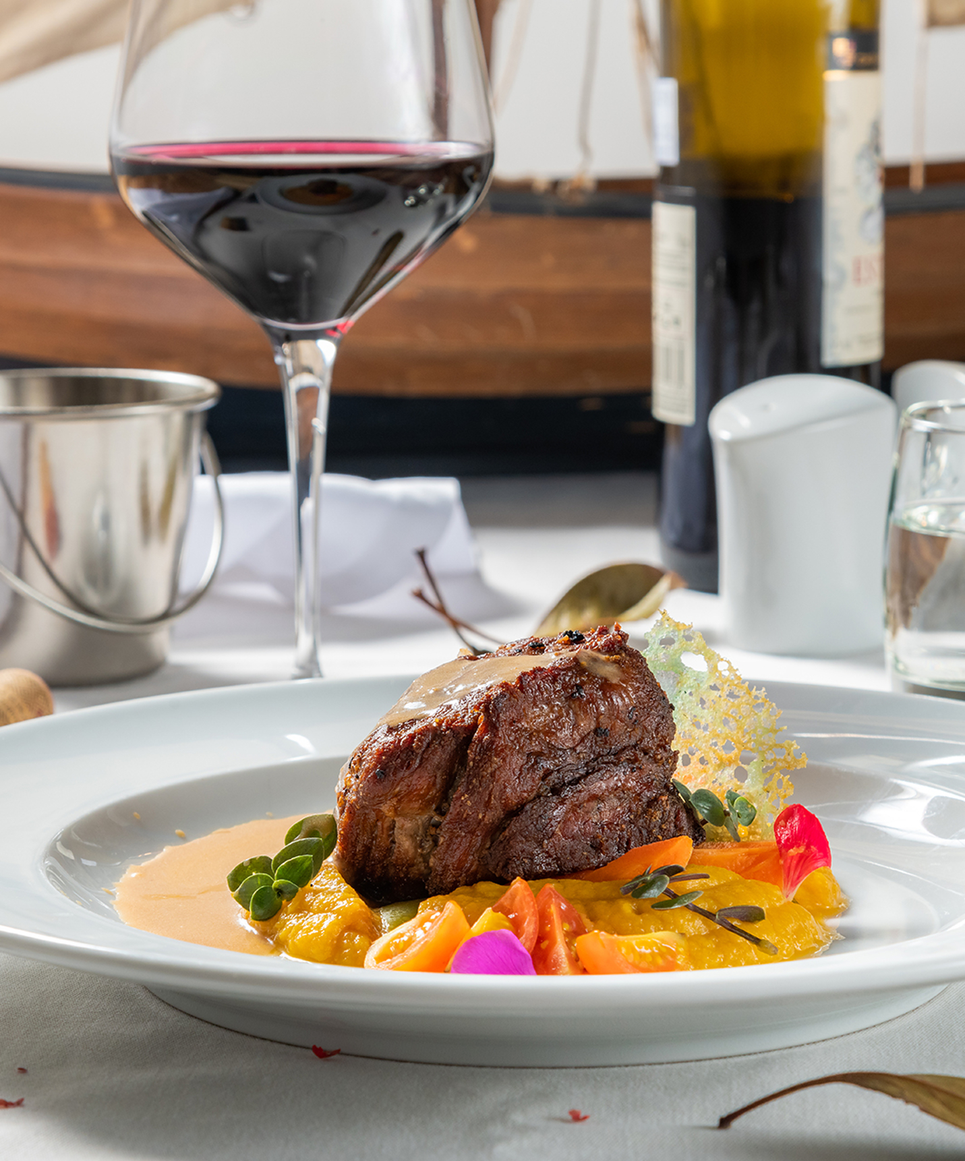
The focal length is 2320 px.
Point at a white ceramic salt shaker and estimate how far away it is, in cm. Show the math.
Position in the image: (802, 512)
Edge pixels: (800, 654), (805, 375)
Apparent size = √((805 - 800)² + (654 - 375)²) = 279 px
True size ≈ 9.1 cm
Distance from the camera = focal length × true size / apparent size = 2320 × 9.1 / 279 = 75.7 cm
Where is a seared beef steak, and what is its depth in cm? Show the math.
Position in the image: (513, 771)
Edge pixels: (339, 834), (670, 712)
Apparent size = √((670 - 339)² + (834 - 712)²) = 353 px
True size ≈ 7.7 cm
Distance from the camera = focal length × true size / apparent size = 2320 × 7.7 / 353 = 50.6 cm
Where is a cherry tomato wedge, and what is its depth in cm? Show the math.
Position in the image: (642, 860)
Edge pixels: (568, 878), (692, 844)
Apparent size = √((692 - 568)² + (878 - 844)²) = 129 px
True size ≈ 2.8 cm
Distance from the camera = focal length × true size / apparent size = 2320 × 2.8 / 129 = 50.4 cm
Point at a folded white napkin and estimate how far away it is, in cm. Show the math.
Position in the image: (346, 532)
Edge pixels: (186, 534), (472, 534)
Apparent size = 472 - 186 = 286 px
True size ≈ 10.6 cm
Distance from the camera = focal length × true size / apparent size = 2320 × 10.6 / 286 = 86.0 cm
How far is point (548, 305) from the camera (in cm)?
103.4
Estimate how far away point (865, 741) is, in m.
0.584
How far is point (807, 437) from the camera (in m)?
0.748
